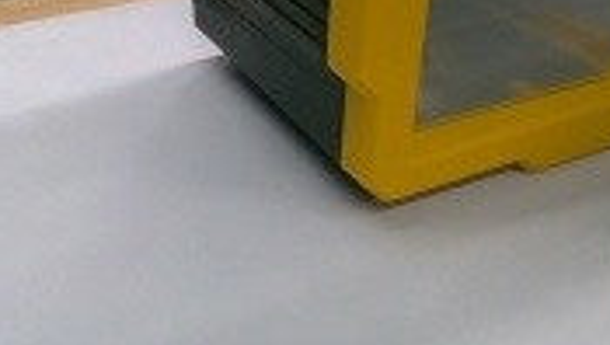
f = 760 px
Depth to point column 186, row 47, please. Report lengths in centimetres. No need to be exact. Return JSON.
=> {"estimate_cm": 38}
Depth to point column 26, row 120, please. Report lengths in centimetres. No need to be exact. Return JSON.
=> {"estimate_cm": 32}
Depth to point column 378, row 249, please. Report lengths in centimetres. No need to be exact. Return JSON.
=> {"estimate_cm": 26}
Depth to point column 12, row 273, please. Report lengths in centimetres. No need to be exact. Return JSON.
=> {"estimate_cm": 24}
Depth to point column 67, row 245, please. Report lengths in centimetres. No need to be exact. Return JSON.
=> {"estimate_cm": 25}
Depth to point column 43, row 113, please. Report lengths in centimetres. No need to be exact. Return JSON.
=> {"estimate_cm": 32}
